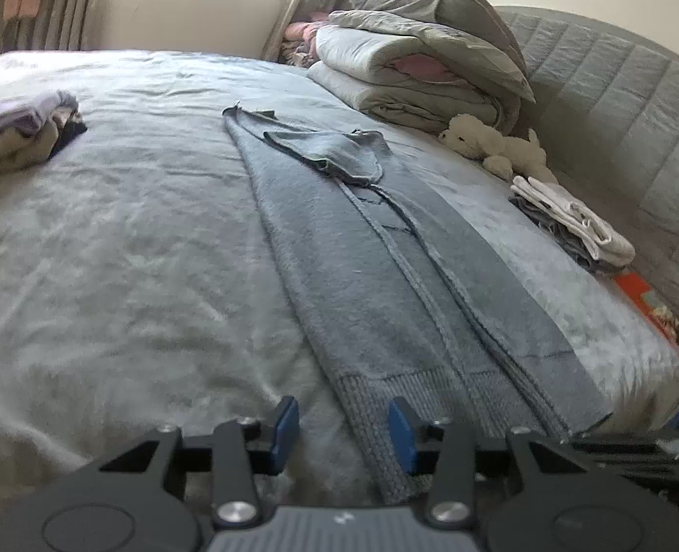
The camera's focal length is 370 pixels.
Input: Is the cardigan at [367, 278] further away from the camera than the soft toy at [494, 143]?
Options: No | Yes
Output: No
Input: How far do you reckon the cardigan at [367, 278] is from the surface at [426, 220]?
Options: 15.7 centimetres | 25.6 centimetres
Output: 15.7 centimetres
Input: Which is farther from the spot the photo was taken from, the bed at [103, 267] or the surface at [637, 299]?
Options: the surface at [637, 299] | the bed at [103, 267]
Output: the surface at [637, 299]
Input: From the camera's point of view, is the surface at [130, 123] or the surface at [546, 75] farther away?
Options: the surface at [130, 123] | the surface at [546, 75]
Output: the surface at [546, 75]
